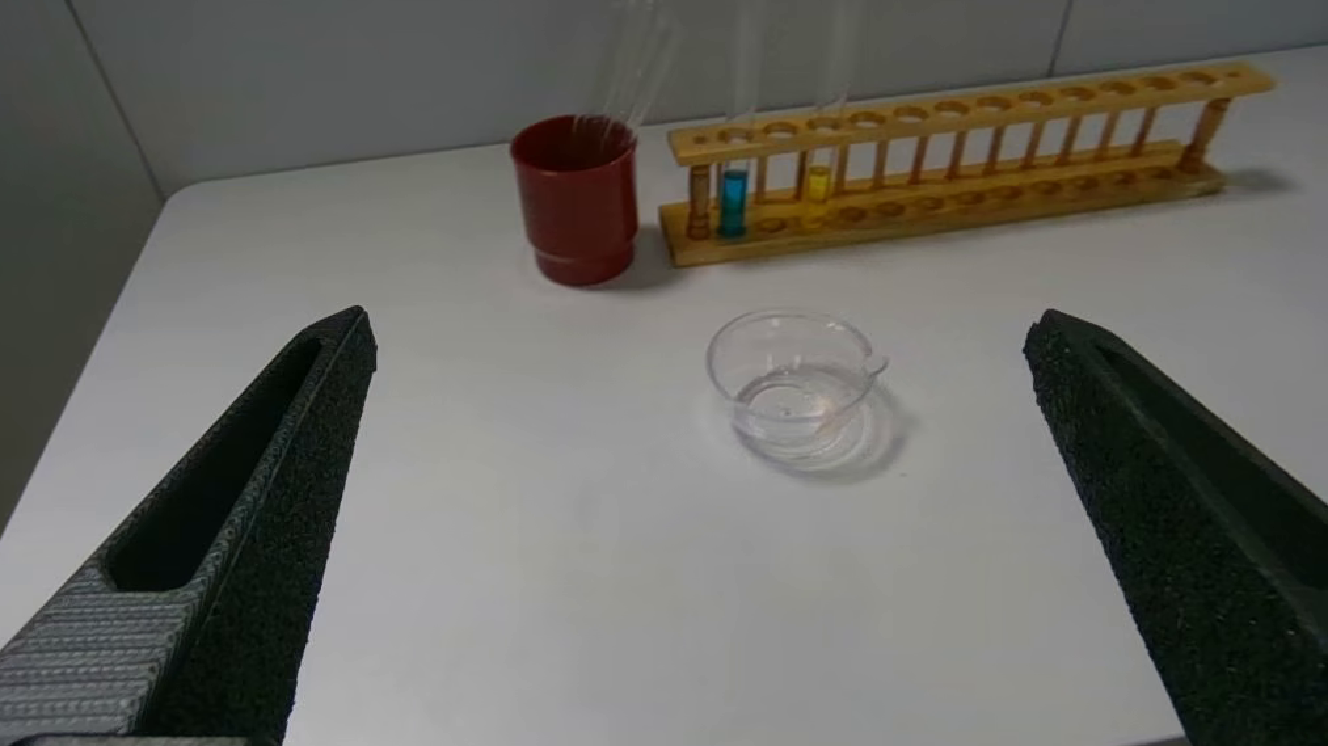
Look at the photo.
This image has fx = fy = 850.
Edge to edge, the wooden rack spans 3.5 in.
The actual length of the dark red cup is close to 4.5 in.
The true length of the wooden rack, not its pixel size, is 14.7 in.
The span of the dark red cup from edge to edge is 2.8 in.
